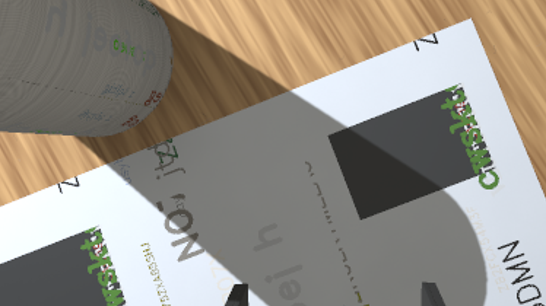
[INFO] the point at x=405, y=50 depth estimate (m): 0.198
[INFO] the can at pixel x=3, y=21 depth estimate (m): 0.127
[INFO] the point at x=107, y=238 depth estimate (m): 0.231
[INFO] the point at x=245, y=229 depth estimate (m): 0.215
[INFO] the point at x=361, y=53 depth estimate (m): 0.203
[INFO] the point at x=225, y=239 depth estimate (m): 0.217
